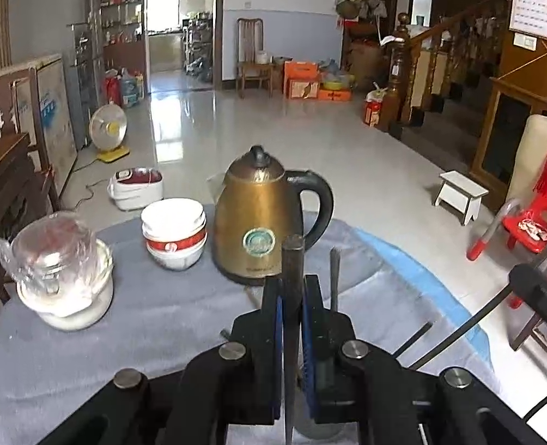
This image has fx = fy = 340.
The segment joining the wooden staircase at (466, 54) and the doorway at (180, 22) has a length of 3.70 meters.
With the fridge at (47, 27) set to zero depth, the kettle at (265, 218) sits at -1.32 meters.
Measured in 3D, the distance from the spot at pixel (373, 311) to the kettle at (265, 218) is 0.25 meters.
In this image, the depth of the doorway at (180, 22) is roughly 3.92 meters.
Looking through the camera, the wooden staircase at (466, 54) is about 2.80 meters away.
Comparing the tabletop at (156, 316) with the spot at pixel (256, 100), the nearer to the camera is the tabletop at (156, 316).
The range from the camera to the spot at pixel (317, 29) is 4.22 meters.
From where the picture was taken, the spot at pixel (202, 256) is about 0.66 meters away.
